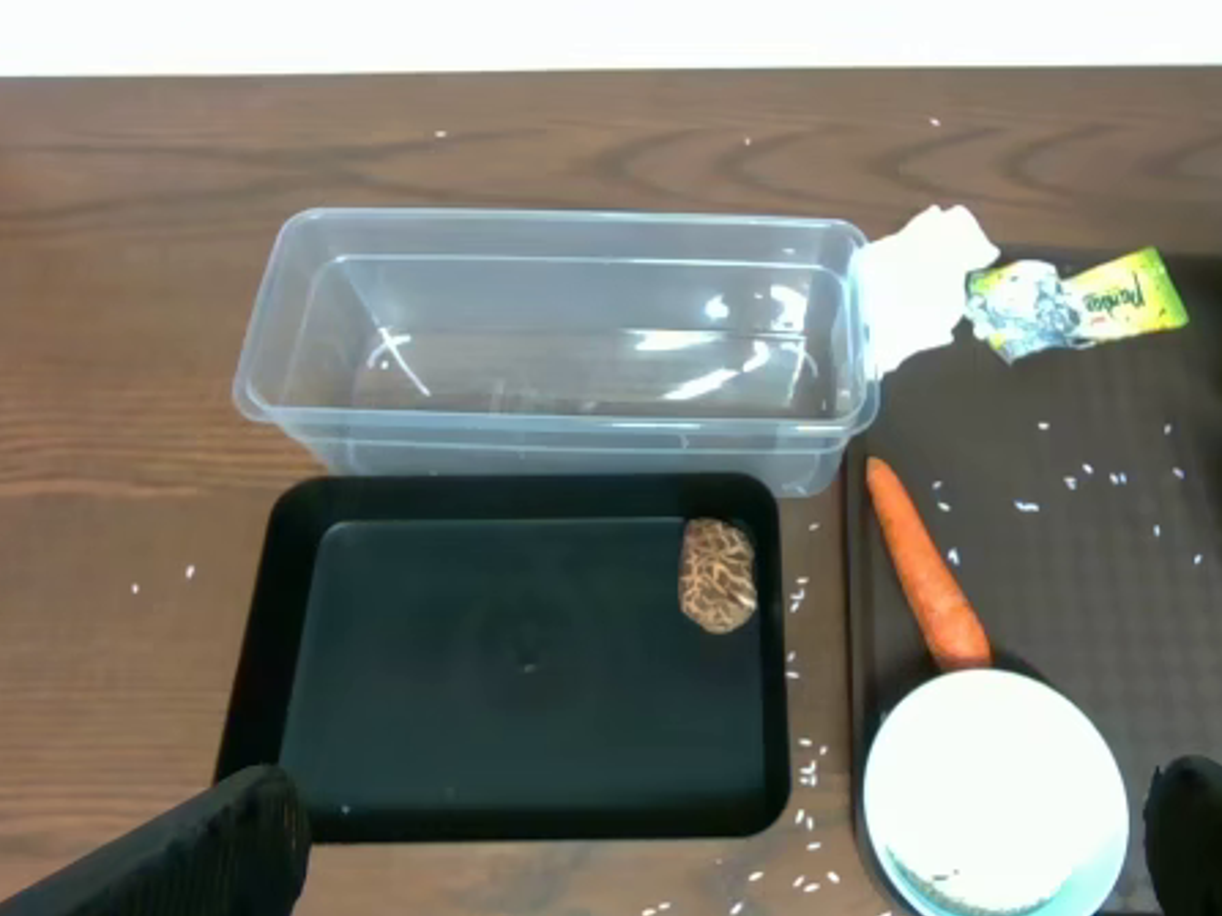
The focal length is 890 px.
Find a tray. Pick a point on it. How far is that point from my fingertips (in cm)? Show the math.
Where the fingertips would meet: at (719, 807), depth ≈ 9.5 cm
Tray: at (487, 695), depth ≈ 46.8 cm
Ahead = object depth - fingertip depth = 46.8 - 9.5 = 37.3 cm
Right of the fingertips ≈ -12.6 cm
Down from the fingertips ≈ 7.3 cm
Distance = √(ahead² + right² + down²) = √(37.3² + (-12.6)² + 7.3²) = 40.0 cm
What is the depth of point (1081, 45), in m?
0.66
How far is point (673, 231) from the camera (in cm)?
48.9
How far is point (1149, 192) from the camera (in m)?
0.62
